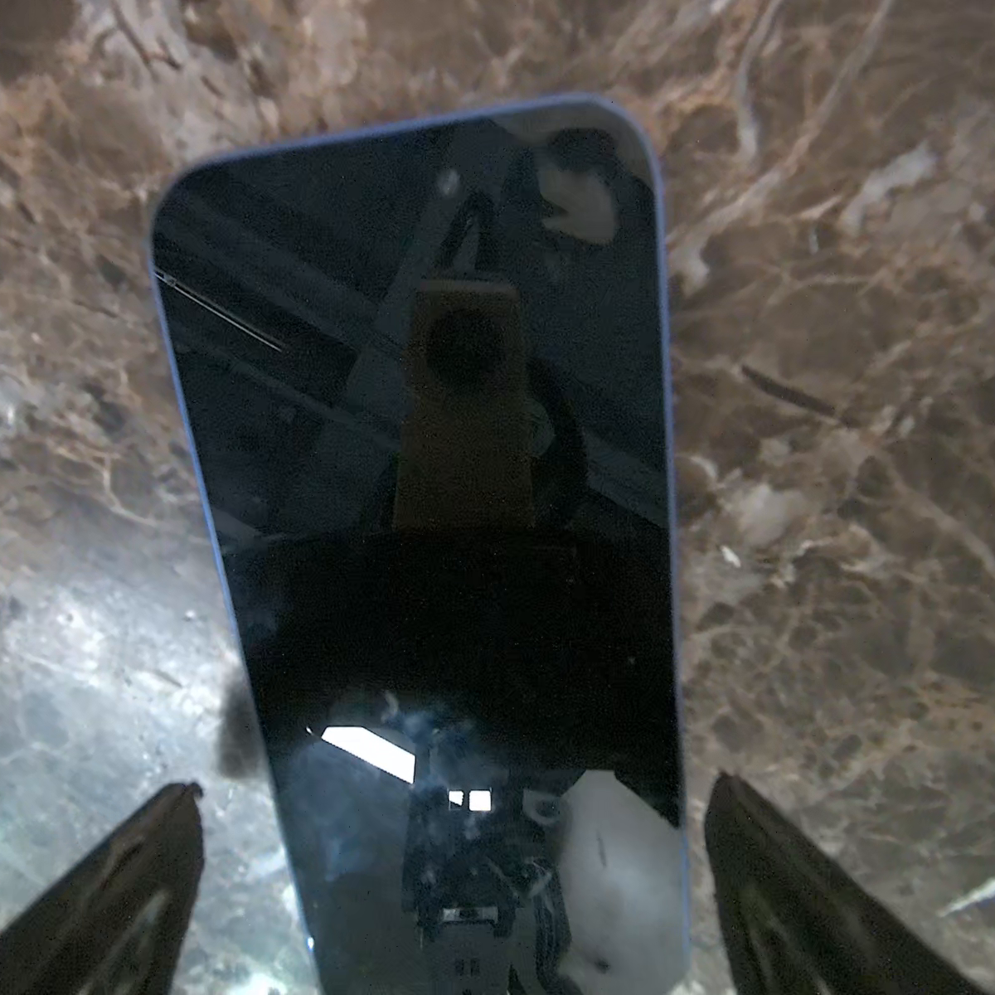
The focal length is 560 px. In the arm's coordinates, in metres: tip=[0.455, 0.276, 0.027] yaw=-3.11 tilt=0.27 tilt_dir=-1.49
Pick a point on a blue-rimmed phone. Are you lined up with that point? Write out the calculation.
Blue-rimmed phone: pixel (414, 432)
Where the gripper would land: (448, 772)
Error right in the image ≈ -0.006 m
Error up in the image ≈ 0.059 m
Image right, in the arm's axes = (cos(yaw), sin(yaw)) = (cos(-3.11), sin(-3.11)) = (-1.000, -0.032)
Image up, in the arm's axes = (-sin(yaw), cos(yaw)) = (0.032, -1.000)
Move = error right * image right + error up * image up = -0.006 * (-1.000, -0.032) + 0.059 * (0.032, -1.000) = (0.008, -0.059) m
Target = tip + move = (0.455, 0.276) + (0.008, -0.059) = (0.463, 0.217) m
Distance to move = sqrt(0.008^2 + (-0.059)^2) = 0.060 m
Lined up (within 0.02 m)? 0.060 >= 0.02, so no
